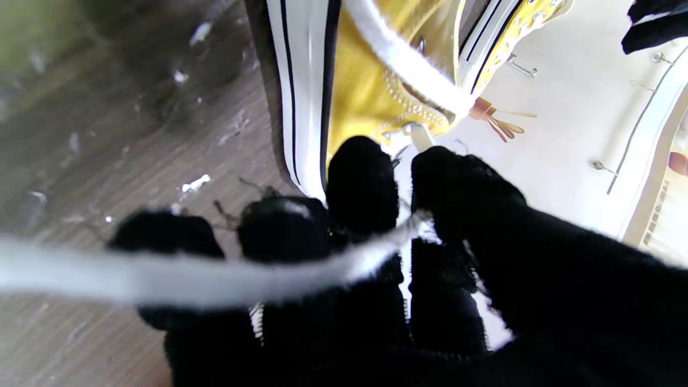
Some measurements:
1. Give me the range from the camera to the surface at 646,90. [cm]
Approx. 53.8 centimetres
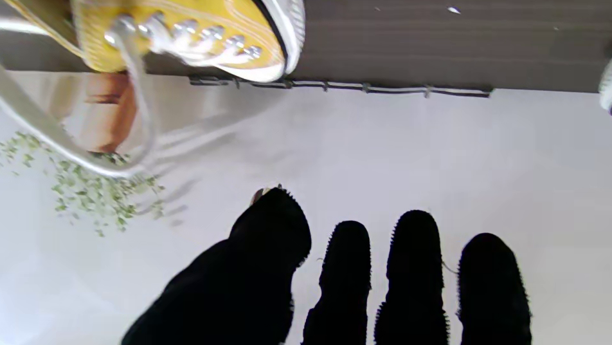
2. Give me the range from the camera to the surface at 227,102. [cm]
Approx. 46.8 centimetres
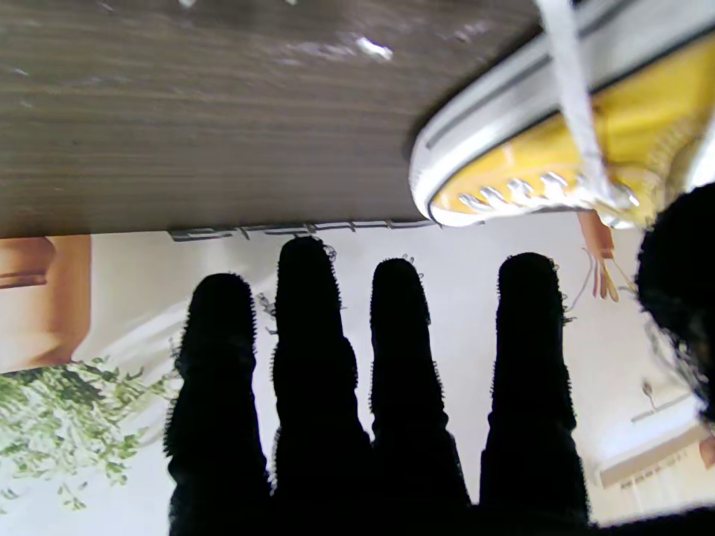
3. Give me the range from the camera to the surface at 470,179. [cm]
Approx. 20.4 centimetres
